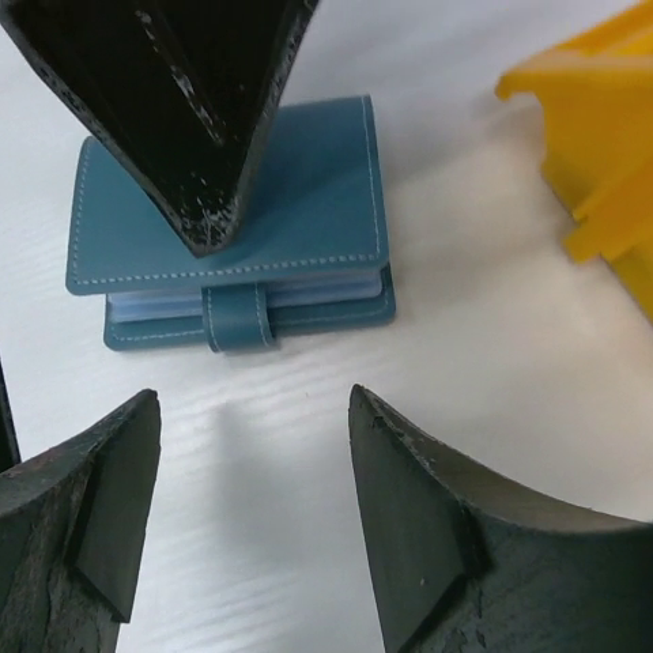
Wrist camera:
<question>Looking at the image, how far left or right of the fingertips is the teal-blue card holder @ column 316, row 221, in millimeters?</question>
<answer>Looks like 18 mm to the right.</answer>
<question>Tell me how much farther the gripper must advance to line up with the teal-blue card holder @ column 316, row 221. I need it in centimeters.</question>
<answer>Around 5.2 cm forward.</answer>
